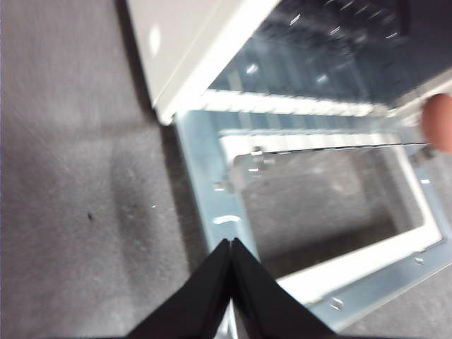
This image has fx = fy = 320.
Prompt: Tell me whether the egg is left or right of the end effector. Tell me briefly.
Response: I'd say right.

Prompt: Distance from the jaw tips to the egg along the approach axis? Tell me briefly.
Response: Approximately 19.6 cm.

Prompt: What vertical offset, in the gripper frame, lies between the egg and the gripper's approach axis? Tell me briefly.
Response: Should be 1.7 cm up.

